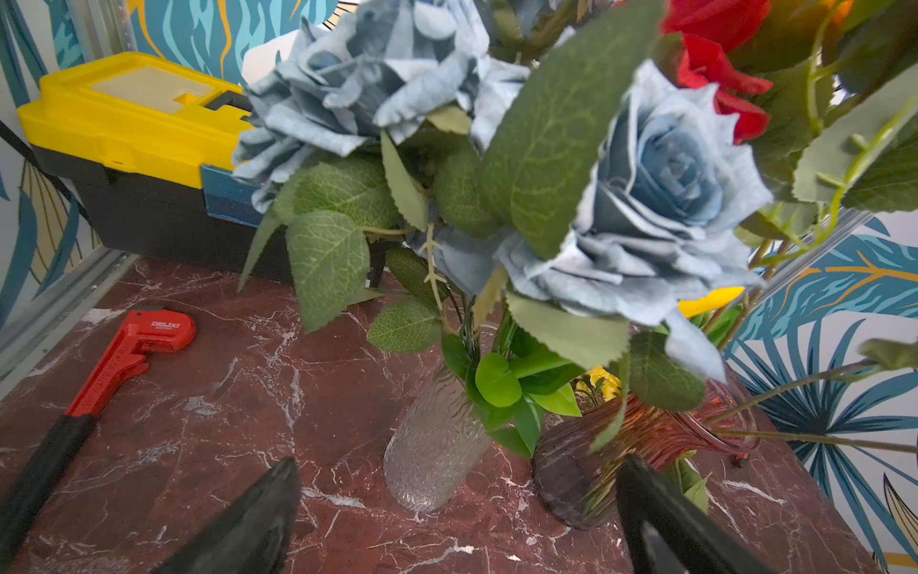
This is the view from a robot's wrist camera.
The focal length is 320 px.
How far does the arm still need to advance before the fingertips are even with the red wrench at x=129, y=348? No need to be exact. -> 19 centimetres from the fingertips.
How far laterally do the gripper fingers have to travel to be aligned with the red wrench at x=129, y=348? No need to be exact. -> Just about 32 centimetres to the left.
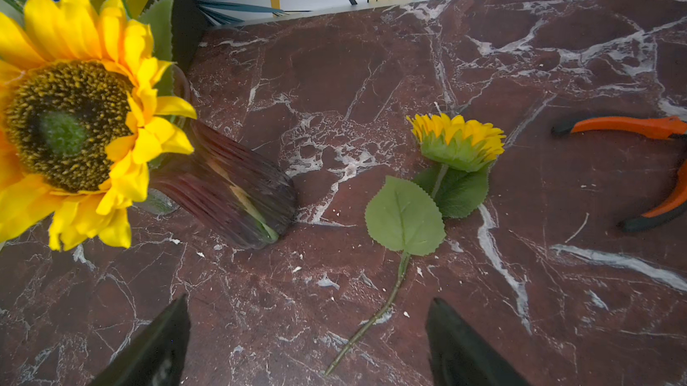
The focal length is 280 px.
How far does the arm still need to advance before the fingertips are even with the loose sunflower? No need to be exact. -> 19 centimetres from the fingertips.
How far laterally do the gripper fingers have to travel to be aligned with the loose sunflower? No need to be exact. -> Just about 15 centimetres to the right.
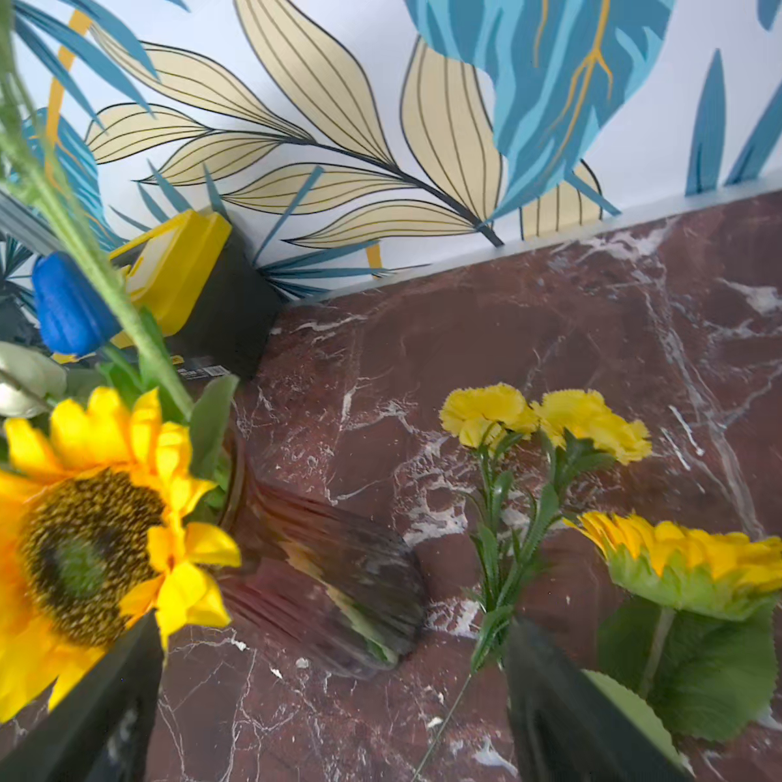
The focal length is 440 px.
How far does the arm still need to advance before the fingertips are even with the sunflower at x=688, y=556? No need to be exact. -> 10 centimetres from the fingertips.
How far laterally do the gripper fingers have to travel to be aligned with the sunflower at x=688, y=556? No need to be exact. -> Just about 18 centimetres to the right.
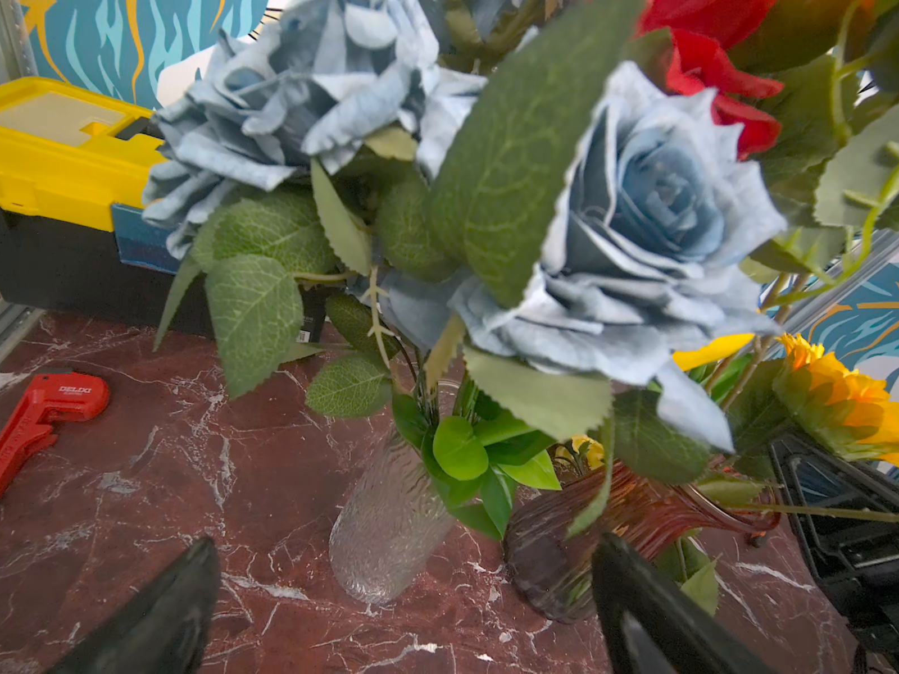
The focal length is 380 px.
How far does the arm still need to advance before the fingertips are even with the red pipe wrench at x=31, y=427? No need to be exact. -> 19 centimetres from the fingertips.
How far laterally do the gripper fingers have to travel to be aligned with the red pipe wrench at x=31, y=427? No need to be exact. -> Just about 31 centimetres to the left.
